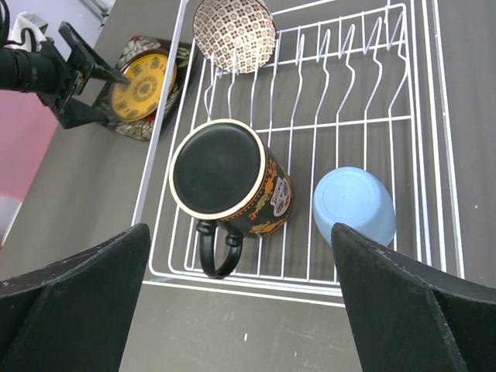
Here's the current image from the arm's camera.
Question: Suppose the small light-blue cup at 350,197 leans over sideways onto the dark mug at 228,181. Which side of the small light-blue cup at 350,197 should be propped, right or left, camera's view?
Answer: left

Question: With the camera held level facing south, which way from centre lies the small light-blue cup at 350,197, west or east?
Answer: west

